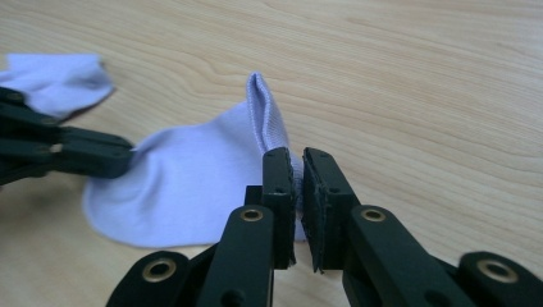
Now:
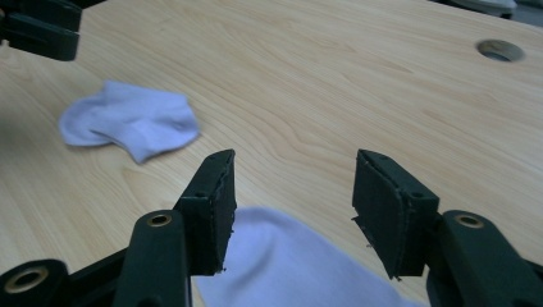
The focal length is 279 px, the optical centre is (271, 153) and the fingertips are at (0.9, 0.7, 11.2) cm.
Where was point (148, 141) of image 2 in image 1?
[58, 104]
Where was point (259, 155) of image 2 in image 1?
[175, 95]
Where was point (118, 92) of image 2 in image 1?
[24, 64]
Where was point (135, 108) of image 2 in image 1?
[42, 75]
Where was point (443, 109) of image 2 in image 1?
[367, 13]
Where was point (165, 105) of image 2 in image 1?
[74, 66]
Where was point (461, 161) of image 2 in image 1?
[385, 58]
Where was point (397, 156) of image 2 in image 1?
[317, 67]
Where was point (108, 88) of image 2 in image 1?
[13, 62]
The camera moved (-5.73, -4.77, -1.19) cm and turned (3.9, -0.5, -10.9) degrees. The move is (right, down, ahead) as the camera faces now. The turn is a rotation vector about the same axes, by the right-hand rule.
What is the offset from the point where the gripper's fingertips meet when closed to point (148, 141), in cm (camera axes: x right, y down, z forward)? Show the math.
In image 1: (58, 104)
Lens distortion: small
With the camera's turn undone = (58, 104) rotated by (-3.9, 0.5, 10.9) degrees = (76, 85)
Parallax in x = 76 − 148 = -72 px
Pixels from centre = 76 − 271 = -195 px
Depth = (focal length × move right − pixels from centre × move ahead) ÷ parallax = (279 × (-5.73) − (-195) × (-1.19)) ÷ (-72) = (-1598.67 − 232.05) ÷ (-72) = -1830.72 ÷ (-72) = 25.4 cm
Right of the camera = (x − centre x) × depth ÷ focal length = (148 − 271) × 25.4 ÷ 279 = -11.2 cm
Down from the camera = (y − centre y) × depth ÷ focal length = (141 − 153) × 25.4 ÷ 279 = -1.1 cm
From the fingertips = (right, down, depth) − fingertips = (-11.2, -1.1, 25.4) − (0.9, 0.7, 11.2) = (-12.1, -1.8, 14.2) cm
Would closing now pinch that exact spot? no
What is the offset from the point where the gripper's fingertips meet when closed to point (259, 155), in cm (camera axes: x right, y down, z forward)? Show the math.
In image 1: (175, 95)
Lens distortion: small
With the camera's turn undone = (175, 95) rotated by (-3.9, 0.5, 10.9) degrees = (190, 98)
Parallax in x = 190 − 259 = -69 px
Pixels from centre = 190 − 271 = -81 px
Depth = (focal length × move right − pixels from centre × move ahead) ÷ parallax = (279 × (-5.73) − (-81) × (-1.19)) ÷ (-69) = (-1598.67 − 96.39) ÷ (-69) = -1695.06 ÷ (-69) = 24.6 cm
Right of the camera = (x − centre x) × depth ÷ focal length = (259 − 271) × 24.6 ÷ 279 = -1.1 cm
Down from the camera = (y − centre y) × depth ÷ focal length = (155 − 153) × 24.6 ÷ 279 = 0.2 cm
From the fingertips = (right, down, depth) − fingertips = (-1.1, 0.2, 24.6) − (0.9, 0.7, 11.2) = (-2.0, -0.5, 13.4) cm
Would closing now pinch that exact spot? no
